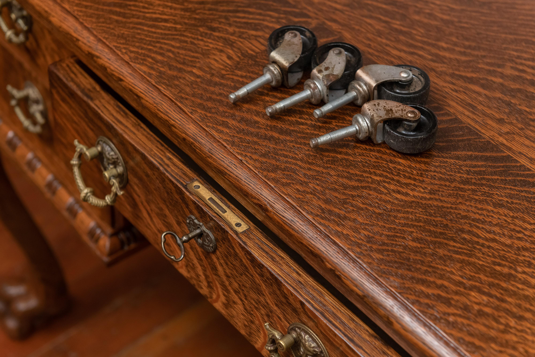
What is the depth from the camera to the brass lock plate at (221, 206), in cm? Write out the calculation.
Edge pixels: (191, 182), (244, 230)
True size across the line of sight ≈ 5.7 cm
Apparent size = √((244 - 191)² + (230 - 182)²) = 72 px
Focal length ≈ 1180 px
Depth = focal length · true size / apparent size = 1180 · 5.7 / 72 = 93.4 cm
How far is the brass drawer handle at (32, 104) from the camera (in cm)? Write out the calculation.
Edge pixels: (25, 81), (38, 133)
True size across the line of sight ≈ 5.2 cm
Apparent size = √((38 - 25)² + (133 - 81)²) = 54 px
Depth = focal length · true size / apparent size = 1180 · 5.2 / 54 = 113.6 cm
